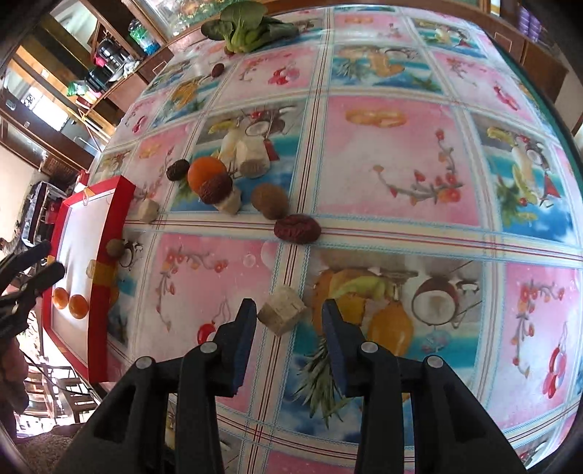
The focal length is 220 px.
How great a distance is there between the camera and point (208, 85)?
265mm

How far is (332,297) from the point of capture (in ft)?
0.440

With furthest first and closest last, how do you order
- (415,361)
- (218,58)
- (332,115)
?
(218,58)
(332,115)
(415,361)

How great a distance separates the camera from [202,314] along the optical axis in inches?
6.15

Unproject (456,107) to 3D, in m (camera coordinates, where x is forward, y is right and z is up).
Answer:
(0.142, 0.165, 0.137)

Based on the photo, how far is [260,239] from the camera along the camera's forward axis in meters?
0.160

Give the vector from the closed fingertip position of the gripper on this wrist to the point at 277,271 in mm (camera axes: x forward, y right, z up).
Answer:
(20, -9, 20)

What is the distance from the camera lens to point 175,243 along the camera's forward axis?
0.185 metres

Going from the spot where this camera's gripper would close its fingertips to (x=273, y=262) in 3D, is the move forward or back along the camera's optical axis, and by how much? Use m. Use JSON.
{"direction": "forward", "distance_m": 0.023}

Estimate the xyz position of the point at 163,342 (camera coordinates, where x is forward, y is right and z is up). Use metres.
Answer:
(0.160, -0.109, -0.083)

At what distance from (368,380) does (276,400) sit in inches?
3.43

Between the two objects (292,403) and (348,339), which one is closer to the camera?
(348,339)

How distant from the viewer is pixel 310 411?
0.373ft

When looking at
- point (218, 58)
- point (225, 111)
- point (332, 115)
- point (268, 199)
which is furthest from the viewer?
point (218, 58)

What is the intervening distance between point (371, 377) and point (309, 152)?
0.160 m

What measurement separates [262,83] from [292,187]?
17.1cm

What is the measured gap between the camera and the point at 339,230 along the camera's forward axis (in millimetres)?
145

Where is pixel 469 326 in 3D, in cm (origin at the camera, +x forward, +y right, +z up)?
(10.1, 11.4, -5.0)

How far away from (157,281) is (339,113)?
0.225 metres

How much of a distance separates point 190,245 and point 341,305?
0.130 metres

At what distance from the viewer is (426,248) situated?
0.409ft

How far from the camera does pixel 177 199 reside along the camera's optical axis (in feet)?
0.660

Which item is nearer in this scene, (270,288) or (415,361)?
(415,361)

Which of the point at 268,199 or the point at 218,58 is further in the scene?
the point at 218,58

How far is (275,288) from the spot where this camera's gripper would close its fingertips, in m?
0.022

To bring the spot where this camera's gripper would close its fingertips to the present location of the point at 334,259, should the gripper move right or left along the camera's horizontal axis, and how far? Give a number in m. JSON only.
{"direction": "right", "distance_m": 0.028}
